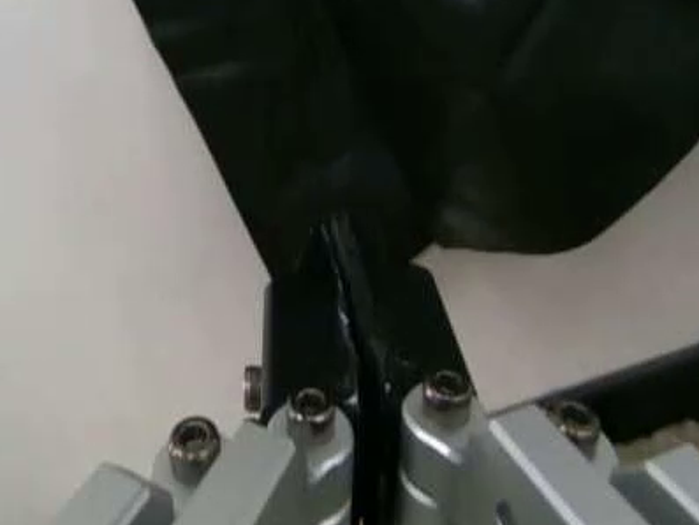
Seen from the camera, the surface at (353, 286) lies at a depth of 0.118 m.
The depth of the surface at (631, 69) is 0.280 m.
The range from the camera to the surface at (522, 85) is 0.292 m.
